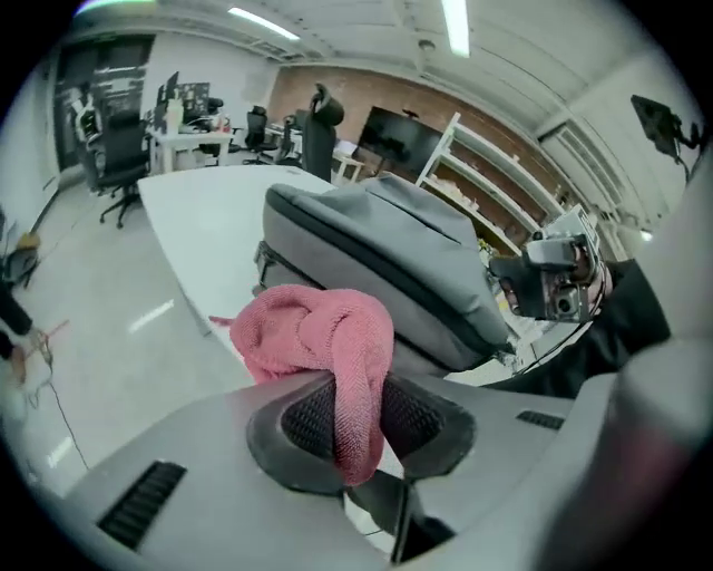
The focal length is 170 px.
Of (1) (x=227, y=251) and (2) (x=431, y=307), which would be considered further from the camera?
(1) (x=227, y=251)

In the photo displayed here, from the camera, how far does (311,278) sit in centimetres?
14.5

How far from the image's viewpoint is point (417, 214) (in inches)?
12.37

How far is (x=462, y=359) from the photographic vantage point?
13.8 cm

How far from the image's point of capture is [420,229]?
0.947 feet

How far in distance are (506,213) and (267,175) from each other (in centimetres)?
309.6

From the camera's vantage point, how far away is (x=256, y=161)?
2.65m

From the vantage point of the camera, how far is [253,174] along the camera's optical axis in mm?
435

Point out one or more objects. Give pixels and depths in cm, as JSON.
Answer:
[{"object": "table", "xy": [207, 218], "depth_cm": 23.1}, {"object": "cloth", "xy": [319, 332], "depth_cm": 8.4}, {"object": "backpack", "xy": [383, 251], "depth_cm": 12.2}]

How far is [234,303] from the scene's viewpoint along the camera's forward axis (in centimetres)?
16.0

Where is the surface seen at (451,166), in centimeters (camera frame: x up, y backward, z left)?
(185.1, -209.1, -145.6)

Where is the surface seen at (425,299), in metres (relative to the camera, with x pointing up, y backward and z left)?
(-0.010, -0.127, -0.053)

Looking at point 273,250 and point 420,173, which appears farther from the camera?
point 420,173

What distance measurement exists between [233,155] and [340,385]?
14.304ft

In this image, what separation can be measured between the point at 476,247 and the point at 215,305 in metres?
0.44

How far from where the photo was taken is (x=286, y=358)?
3.43 inches

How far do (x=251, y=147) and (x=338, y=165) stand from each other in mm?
1803

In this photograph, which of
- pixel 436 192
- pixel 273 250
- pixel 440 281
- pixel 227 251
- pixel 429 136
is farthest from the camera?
pixel 436 192
